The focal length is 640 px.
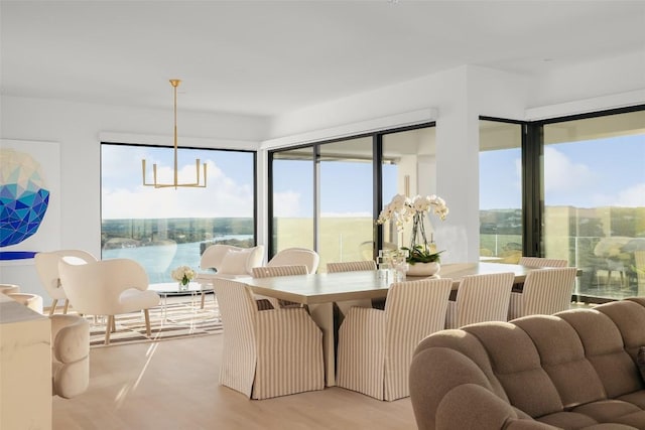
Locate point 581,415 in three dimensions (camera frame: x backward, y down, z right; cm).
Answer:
(-237, 74, 95)

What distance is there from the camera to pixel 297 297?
153 inches

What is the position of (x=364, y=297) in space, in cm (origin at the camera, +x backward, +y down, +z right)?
(-412, 53, 27)

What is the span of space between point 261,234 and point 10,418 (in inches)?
345

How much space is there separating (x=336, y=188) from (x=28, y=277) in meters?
4.22

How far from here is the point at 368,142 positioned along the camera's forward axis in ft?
26.9

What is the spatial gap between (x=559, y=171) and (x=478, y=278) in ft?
10.5

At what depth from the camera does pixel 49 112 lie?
337 inches

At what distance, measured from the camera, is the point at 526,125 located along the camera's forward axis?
7.18 m

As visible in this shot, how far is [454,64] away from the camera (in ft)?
21.6

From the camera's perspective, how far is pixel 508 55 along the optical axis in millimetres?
6234

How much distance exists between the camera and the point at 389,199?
7910mm

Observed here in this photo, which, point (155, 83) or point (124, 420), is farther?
point (155, 83)

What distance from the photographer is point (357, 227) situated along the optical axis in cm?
852

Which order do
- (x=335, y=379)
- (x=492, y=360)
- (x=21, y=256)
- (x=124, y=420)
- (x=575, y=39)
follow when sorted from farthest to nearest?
(x=21, y=256), (x=575, y=39), (x=335, y=379), (x=124, y=420), (x=492, y=360)

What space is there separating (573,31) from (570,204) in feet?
6.65

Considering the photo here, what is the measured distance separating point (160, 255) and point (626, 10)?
6.98 meters

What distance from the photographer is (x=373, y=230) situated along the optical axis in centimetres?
816

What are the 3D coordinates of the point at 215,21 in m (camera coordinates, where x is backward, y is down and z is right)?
(-5.11, -1.54, -0.85)

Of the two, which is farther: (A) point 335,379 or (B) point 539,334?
(A) point 335,379

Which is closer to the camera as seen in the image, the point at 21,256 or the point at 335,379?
the point at 335,379

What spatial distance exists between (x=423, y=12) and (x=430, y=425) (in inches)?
142

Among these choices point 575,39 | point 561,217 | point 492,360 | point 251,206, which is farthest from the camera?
point 251,206
